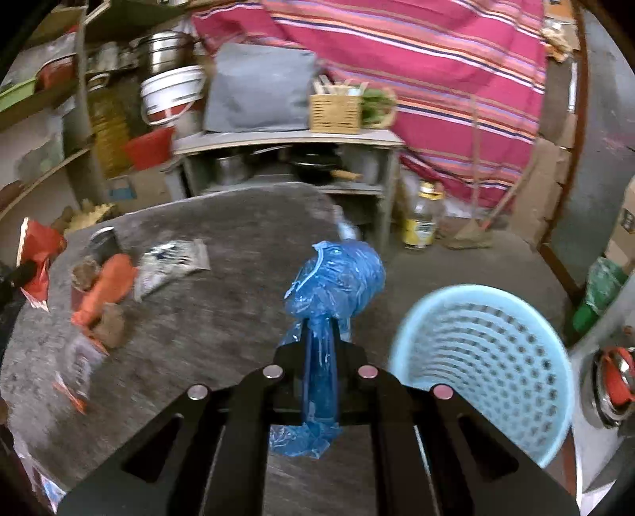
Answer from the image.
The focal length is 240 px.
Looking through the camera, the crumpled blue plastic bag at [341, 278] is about 5 in away.
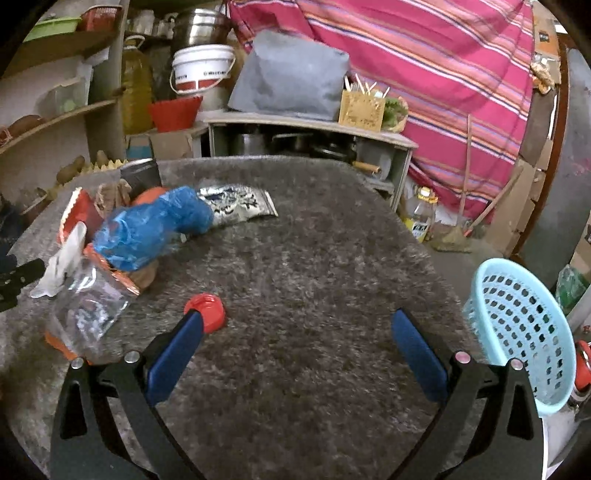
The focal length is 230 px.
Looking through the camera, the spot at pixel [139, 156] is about 27 in away.
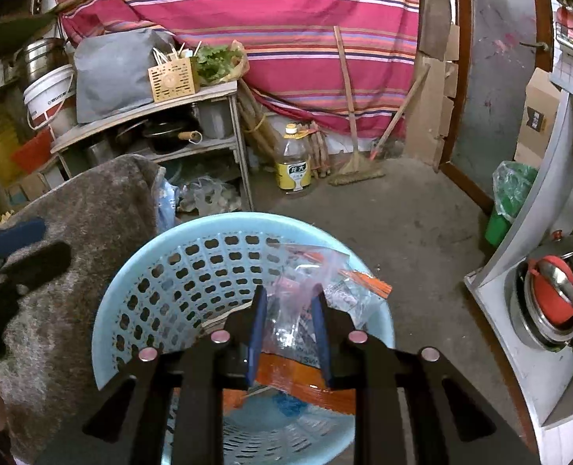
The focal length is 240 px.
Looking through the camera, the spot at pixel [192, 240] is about 10 in away.
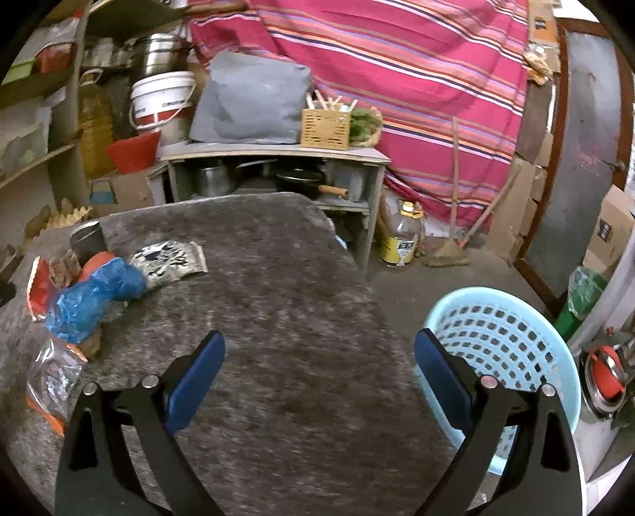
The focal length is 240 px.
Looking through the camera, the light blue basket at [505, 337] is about 11 in away.
